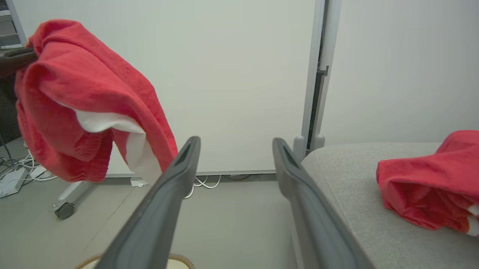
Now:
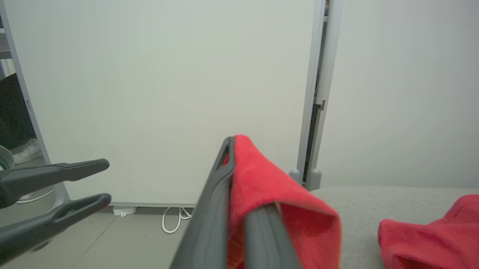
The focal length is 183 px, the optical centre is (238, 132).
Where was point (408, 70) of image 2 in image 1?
[412, 33]
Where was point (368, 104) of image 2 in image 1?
[371, 69]
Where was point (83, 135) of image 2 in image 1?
hidden
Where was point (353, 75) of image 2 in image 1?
[357, 39]
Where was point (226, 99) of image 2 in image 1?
[232, 69]
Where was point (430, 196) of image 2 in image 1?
[427, 148]
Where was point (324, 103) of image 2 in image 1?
[328, 69]
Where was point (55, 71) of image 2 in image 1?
hidden
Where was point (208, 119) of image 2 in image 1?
[215, 89]
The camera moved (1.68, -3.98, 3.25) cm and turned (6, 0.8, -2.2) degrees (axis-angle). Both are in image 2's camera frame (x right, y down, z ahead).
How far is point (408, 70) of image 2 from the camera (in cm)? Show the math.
Match in image 1: (412, 33)
Lens distortion: too large to triangulate
Depth ≈ 55.2 cm
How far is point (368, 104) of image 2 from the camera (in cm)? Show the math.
Match in image 1: (371, 69)
Lens distortion: small
Corrected for the turn = (371, 69) rotated by (-6, -0.8, 2.2) degrees = (365, 95)
Shift in y = 95 − 104 = -9 px, too small to triangulate
Depth ≈ 59.4 cm
